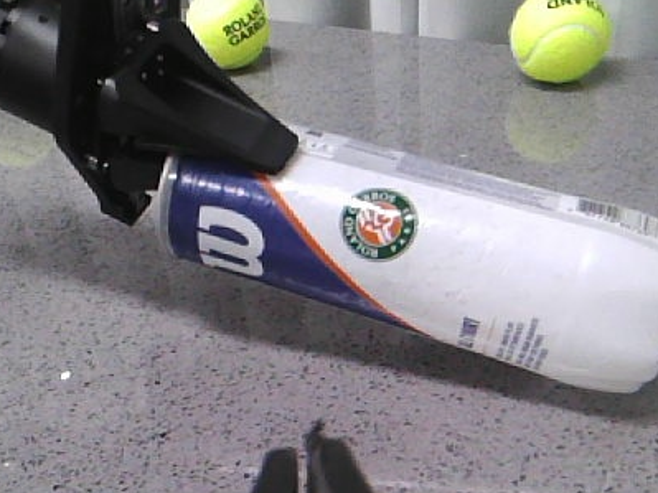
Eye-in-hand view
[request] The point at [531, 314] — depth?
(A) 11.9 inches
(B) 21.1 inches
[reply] A
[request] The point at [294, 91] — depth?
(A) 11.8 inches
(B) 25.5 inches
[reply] B
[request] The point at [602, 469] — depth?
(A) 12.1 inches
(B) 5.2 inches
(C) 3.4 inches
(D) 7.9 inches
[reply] A
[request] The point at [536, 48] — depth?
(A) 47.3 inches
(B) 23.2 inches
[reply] B
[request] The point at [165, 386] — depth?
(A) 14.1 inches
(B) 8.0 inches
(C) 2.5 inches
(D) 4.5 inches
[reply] A
